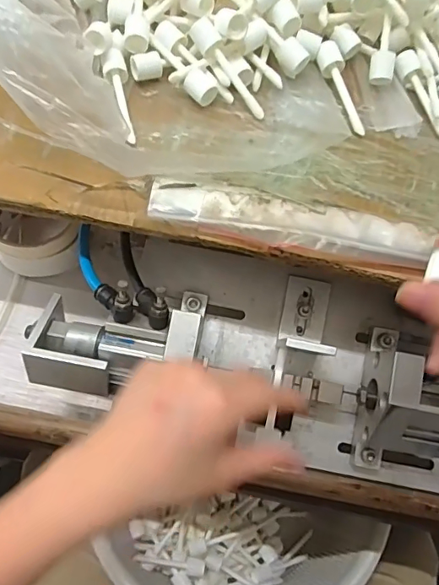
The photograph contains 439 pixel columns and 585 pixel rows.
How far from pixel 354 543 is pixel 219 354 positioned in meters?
0.330

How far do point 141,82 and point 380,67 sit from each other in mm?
189

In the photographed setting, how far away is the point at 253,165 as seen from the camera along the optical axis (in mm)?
344

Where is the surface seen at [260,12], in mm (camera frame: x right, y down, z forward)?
(31, -214, 370)

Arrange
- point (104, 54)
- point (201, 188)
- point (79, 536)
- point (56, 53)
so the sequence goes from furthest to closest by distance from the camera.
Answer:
point (104, 54)
point (201, 188)
point (56, 53)
point (79, 536)

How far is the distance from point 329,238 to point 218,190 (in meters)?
0.079

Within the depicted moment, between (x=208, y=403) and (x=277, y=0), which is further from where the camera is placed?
(x=277, y=0)

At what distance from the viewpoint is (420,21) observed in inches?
15.26

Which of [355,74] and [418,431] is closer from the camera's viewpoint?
[418,431]

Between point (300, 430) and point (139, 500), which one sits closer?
point (139, 500)

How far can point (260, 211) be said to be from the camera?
31.1 cm

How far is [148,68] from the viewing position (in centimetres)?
36.7

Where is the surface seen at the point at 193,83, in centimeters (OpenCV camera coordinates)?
(-1.9, -15.6, 35.8)

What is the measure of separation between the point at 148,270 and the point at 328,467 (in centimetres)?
22.0

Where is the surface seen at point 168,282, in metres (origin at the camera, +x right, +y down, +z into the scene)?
(-0.043, -0.008, 0.404)

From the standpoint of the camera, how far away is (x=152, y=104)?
371 mm

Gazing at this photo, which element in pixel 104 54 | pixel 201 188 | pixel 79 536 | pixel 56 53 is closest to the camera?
pixel 79 536

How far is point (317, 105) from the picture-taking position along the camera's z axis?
36.9cm

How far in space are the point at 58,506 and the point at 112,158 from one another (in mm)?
206

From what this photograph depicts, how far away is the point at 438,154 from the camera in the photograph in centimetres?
36.7

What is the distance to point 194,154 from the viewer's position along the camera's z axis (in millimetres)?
348

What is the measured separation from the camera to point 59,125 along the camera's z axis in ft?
0.917

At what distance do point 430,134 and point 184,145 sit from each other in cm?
19.3
